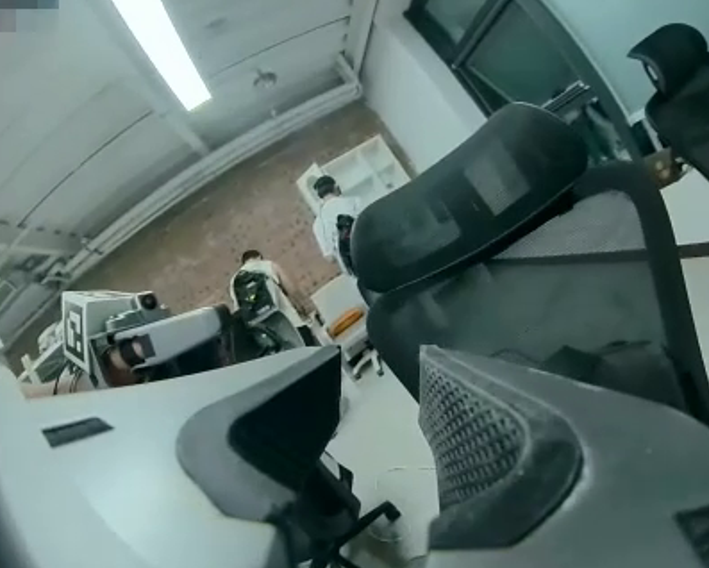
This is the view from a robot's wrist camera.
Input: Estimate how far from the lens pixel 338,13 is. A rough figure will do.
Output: Approximately 64 inches.
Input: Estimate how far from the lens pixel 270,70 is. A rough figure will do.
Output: Approximately 78 inches.
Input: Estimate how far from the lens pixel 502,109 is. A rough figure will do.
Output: Approximately 11 inches.
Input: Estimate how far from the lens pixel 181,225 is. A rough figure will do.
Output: Approximately 105 inches.
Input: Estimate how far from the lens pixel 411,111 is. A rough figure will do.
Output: Approximately 87 inches.
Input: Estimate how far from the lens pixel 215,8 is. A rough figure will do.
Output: Approximately 43 inches.
